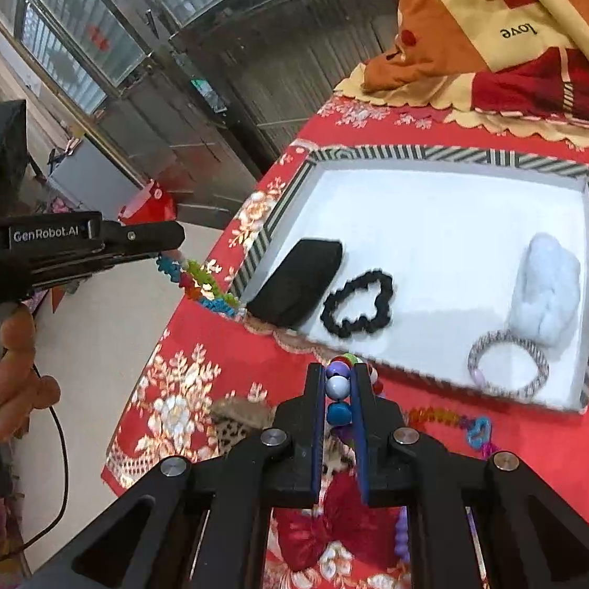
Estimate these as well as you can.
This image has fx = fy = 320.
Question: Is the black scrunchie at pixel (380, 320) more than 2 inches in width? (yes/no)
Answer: yes

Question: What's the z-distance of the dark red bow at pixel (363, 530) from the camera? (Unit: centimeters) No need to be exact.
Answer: 18 centimeters

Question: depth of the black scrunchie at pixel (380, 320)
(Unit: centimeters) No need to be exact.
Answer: 27 centimeters

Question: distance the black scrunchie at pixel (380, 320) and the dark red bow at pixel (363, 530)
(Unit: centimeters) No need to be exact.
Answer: 17 centimeters

